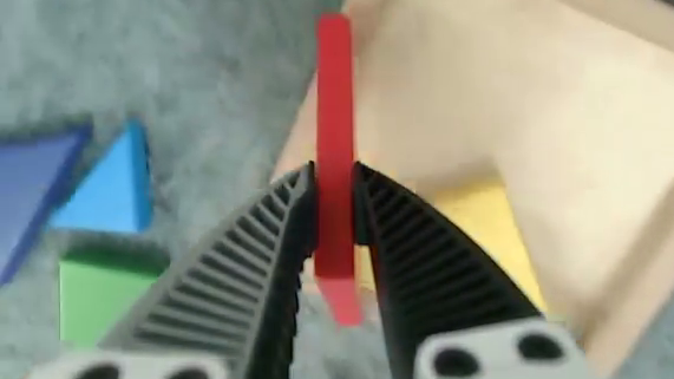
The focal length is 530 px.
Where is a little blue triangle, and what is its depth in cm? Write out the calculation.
Pixel: (116, 185)
Opposite edges: (90, 170), (149, 220)
Span in pixels = sqrt((149 - 90)**2 + (220 - 170)**2) = 77 px
Real span ~ 2.4 cm
Depth = focal length * real span / span in pixels = 530 * 2.4 / 77 = 16.5 cm
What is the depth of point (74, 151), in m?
0.17
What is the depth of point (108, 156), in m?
0.17
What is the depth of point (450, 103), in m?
0.16
